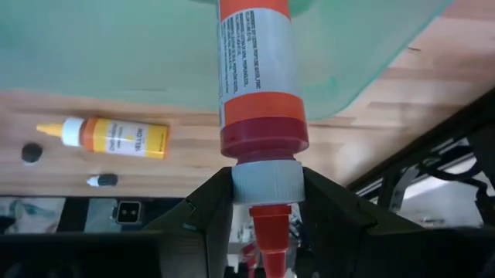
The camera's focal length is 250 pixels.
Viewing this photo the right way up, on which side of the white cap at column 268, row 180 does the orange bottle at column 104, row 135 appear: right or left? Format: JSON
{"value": "left"}
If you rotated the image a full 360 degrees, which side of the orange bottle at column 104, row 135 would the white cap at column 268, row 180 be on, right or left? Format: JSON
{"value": "right"}
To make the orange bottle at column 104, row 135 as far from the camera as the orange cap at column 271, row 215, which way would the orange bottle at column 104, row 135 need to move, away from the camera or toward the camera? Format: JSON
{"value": "toward the camera"}
